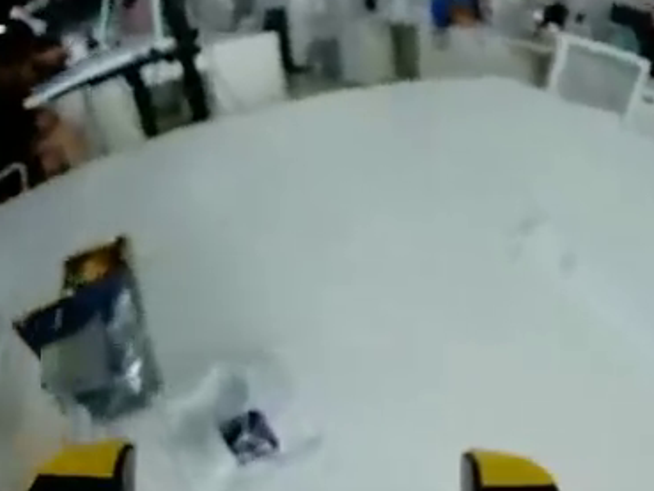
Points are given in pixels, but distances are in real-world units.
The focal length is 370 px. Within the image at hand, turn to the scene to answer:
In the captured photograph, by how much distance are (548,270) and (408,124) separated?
0.29 m

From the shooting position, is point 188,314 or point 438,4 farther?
point 438,4

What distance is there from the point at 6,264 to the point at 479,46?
2561 millimetres

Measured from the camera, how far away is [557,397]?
15.3 centimetres

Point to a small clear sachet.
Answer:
(250, 429)

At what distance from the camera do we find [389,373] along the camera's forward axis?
0.572ft

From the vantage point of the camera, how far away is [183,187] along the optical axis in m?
0.35

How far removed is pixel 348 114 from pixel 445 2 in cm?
252.2

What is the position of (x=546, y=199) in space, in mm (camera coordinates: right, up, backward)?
(205, 46, -307)

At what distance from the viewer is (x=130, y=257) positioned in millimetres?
261

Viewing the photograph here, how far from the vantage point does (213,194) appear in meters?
0.33

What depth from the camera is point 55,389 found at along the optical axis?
159mm

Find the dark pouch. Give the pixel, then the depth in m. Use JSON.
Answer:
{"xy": [94, 341], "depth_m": 0.188}

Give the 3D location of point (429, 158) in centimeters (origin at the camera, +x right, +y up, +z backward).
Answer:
(10.7, 9.0, -37.3)

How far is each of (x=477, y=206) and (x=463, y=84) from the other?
0.50m

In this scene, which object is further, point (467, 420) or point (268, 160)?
point (268, 160)

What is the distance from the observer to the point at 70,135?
133.3 centimetres

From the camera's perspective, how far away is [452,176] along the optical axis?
0.34 m

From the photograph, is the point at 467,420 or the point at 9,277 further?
the point at 9,277
